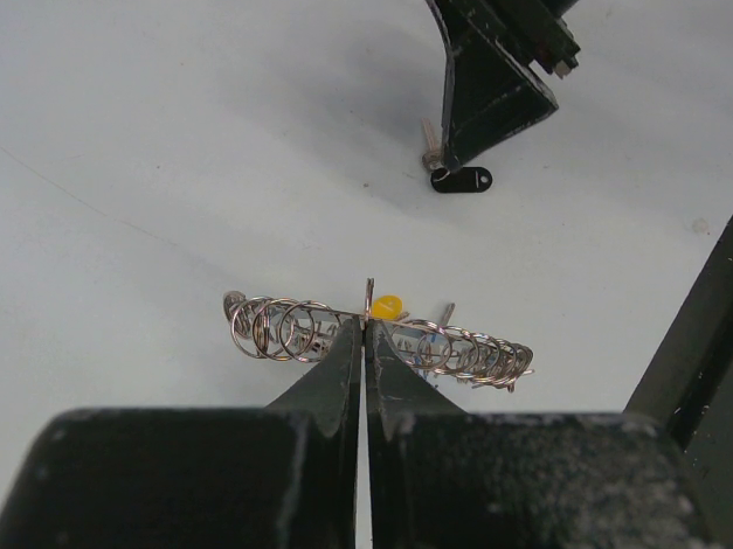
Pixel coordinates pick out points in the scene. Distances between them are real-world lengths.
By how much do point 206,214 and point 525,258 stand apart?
256 millimetres

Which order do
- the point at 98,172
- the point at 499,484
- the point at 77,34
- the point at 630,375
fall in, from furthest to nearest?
the point at 77,34, the point at 98,172, the point at 630,375, the point at 499,484

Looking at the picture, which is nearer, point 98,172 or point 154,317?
point 154,317

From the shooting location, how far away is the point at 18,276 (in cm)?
37.1

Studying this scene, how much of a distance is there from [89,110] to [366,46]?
10.17 inches

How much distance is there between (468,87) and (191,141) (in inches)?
9.93

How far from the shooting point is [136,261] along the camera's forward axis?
36.7cm

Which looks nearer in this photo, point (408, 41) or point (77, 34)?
point (408, 41)

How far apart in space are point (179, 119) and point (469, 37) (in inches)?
10.89

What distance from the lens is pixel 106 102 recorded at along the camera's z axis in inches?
16.30

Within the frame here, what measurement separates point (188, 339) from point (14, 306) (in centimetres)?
15.1

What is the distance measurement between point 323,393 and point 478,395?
0.834ft

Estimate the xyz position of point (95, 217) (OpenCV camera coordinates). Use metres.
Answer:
(-0.227, -0.047, 0.381)

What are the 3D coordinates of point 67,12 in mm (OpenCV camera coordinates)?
(-294, -258, 447)

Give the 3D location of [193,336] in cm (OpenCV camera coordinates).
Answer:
(-13.1, 4.7, 34.5)

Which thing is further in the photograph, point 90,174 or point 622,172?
point 90,174

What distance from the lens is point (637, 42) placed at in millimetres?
388

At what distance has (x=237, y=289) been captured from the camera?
354 mm

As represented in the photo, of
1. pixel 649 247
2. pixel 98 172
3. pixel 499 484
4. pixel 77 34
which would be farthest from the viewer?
pixel 77 34

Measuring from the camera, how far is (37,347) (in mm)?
353

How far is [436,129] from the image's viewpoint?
38.0 centimetres

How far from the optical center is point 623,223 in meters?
0.345

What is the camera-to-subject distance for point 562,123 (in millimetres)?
373
